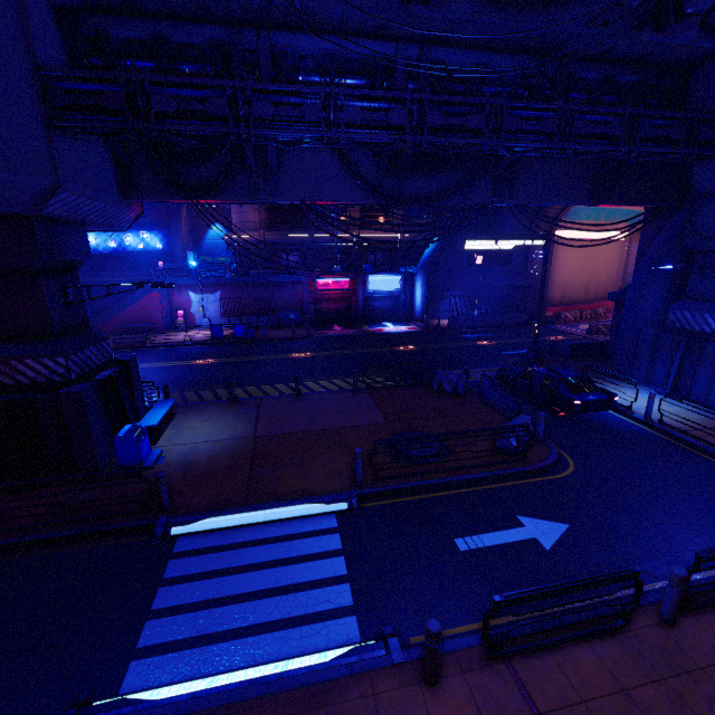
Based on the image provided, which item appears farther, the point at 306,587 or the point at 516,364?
the point at 516,364

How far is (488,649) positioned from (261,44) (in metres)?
15.4

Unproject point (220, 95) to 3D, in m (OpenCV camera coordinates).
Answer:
(-3.69, -7.06, 9.64)

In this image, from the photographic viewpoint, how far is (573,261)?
115ft

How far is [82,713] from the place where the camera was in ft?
16.7

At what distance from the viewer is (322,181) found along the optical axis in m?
14.0

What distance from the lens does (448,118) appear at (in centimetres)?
1073

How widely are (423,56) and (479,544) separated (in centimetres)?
1425

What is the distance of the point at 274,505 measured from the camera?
30.5ft

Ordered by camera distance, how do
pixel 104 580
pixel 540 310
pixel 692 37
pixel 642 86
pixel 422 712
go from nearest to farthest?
pixel 422 712 < pixel 104 580 < pixel 692 37 < pixel 642 86 < pixel 540 310

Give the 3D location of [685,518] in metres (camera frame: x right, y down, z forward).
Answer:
(8.11, 3.99, 8.84)

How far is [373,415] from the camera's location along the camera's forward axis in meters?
14.5

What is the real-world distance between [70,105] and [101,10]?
2961 millimetres

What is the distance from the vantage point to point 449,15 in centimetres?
819

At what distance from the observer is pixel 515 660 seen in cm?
564

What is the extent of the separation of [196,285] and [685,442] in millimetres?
34350

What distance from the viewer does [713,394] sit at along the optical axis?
1441cm

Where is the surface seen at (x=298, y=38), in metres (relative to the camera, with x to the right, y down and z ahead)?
(-1.75, -9.52, 10.67)

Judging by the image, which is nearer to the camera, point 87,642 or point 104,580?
point 87,642

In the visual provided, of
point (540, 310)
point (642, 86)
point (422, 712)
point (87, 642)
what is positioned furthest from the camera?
point (540, 310)

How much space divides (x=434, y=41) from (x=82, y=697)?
689 inches

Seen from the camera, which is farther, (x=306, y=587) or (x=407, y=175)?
(x=407, y=175)

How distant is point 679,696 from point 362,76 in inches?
664
